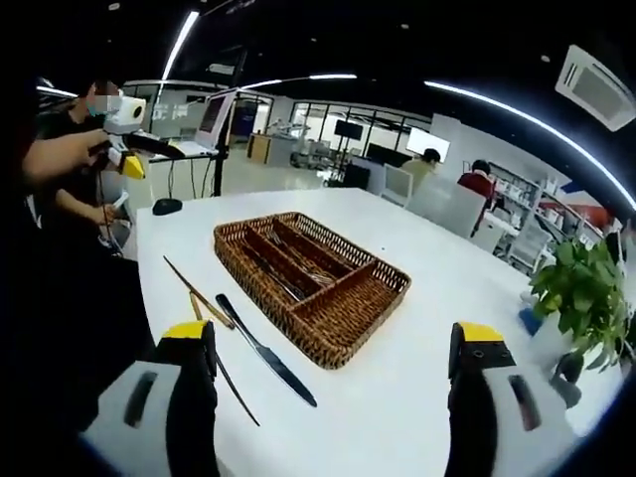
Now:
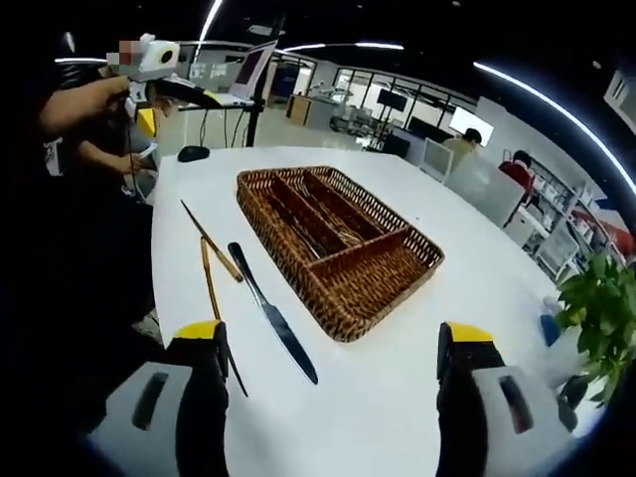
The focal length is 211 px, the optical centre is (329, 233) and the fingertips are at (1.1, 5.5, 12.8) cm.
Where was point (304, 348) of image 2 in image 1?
[299, 378]
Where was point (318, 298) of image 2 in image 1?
[304, 336]
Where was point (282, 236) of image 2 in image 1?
[263, 284]
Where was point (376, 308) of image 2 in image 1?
[355, 336]
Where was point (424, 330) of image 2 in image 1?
[403, 348]
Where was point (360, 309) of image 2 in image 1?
[341, 339]
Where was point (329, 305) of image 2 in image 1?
[314, 340]
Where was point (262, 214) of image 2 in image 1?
[243, 266]
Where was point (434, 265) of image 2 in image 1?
[403, 290]
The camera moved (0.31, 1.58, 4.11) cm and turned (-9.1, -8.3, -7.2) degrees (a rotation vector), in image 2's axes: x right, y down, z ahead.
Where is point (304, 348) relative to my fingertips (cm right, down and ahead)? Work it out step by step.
Same point in image 1: (299, 378)
Lens distortion: too large to triangulate
Estimated depth ≈ 21.2 cm
Right of the camera ≈ -2.9 cm
Down from the camera ≈ 13.1 cm
From the fingertips = (right, down, depth) − fingertips = (-2.9, 13.1, 21.2) − (1.1, 5.5, 12.8) = (-4.0, 7.6, 8.4) cm
Would closing now pinch that exact spot? no
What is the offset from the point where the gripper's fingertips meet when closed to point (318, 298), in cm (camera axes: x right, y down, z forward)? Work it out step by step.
Same point in image 1: (304, 336)
Lens distortion: small
Corrected for the turn = (304, 336) rotated by (9.1, 8.3, 7.2) degrees = (325, 295)
Parallax in x = 325 − 318 = 7 px, too small to triangulate
Estimated depth ≈ 23.0 cm
Right of the camera ≈ -1.3 cm
Down from the camera ≈ 7.4 cm
From the fingertips = (right, down, depth) − fingertips = (-1.3, 7.4, 23.0) − (1.1, 5.5, 12.8) = (-2.4, 1.9, 10.2) cm
Would closing now pinch that exact spot? no
